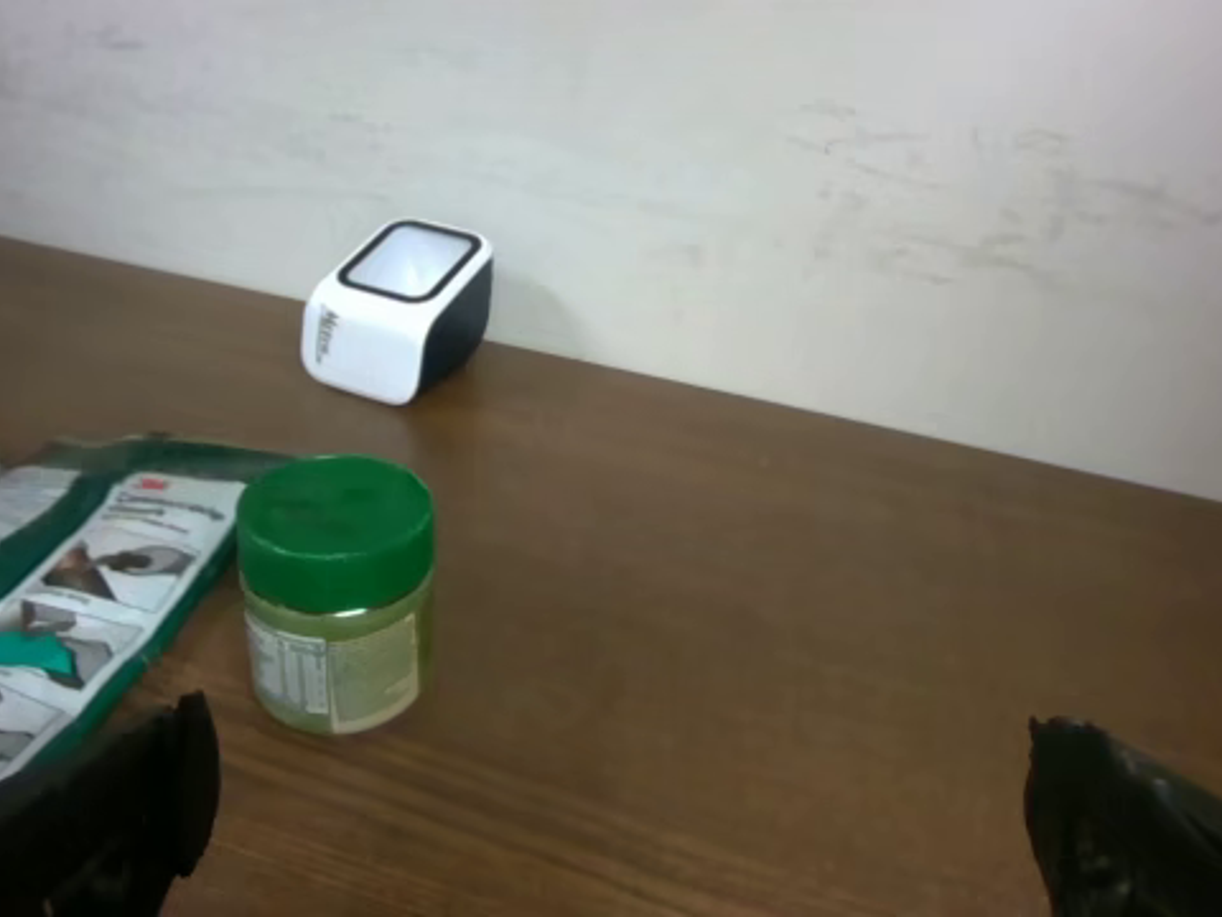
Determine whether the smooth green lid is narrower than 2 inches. nope
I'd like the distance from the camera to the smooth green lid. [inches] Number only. 11.0
